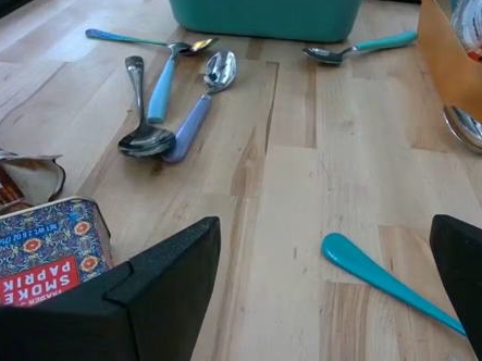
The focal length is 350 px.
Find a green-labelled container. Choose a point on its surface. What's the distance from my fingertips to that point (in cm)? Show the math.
Where the fingertips would meet: at (327, 230), depth ≈ 11.0 cm
Green-labelled container: at (303, 11), depth ≈ 43.6 cm
Forward = object depth − fingertip depth = 43.6 − 11.0 = 32.6 cm
Right of the fingertips ≈ 0.0 cm
Down from the fingertips ≈ -21.5 cm
Total distance = √(forward² + right² + down²) = √(32.6² + 0.0² + (-21.5)²) = 39.1 cm
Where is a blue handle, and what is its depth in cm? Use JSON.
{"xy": [343, 252], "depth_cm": 23.4}
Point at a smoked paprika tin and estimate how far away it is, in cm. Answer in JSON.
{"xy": [34, 251], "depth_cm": 17.0}
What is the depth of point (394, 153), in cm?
32.1
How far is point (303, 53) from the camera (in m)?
0.450
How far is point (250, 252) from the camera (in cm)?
23.2
